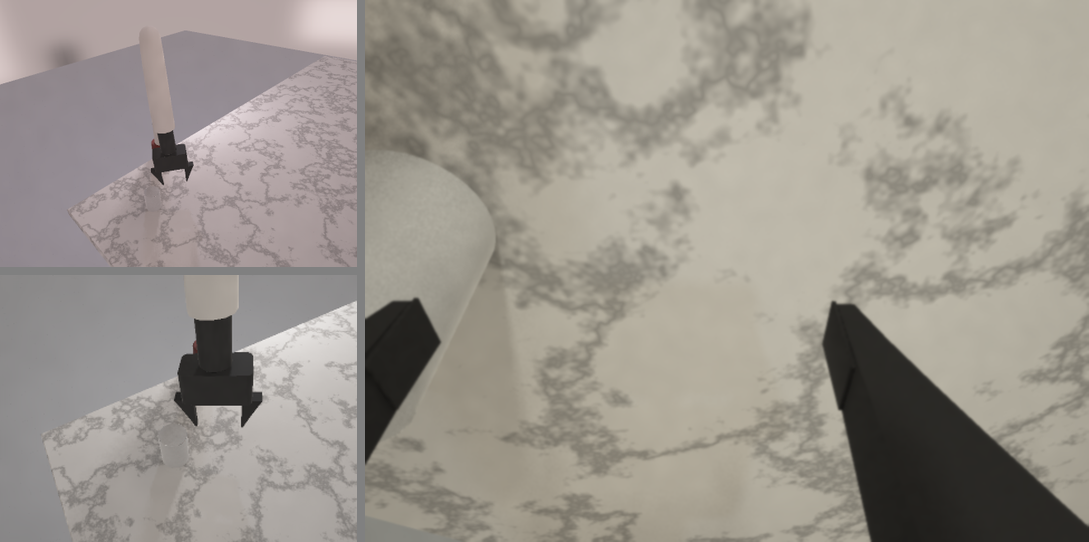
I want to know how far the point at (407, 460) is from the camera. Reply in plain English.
The estimated depth of the point at (407, 460) from the camera is 22.7 centimeters.
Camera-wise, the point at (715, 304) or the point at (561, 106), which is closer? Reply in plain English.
From the camera's viewpoint, the closer of the point at (715, 304) and the point at (561, 106) is the point at (561, 106).
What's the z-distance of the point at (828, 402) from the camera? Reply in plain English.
Measured from the camera, the point at (828, 402) is 22.8 centimeters away.
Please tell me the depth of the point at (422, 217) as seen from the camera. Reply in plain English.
The distance between the lens and the point at (422, 217) is 11.6 centimeters.
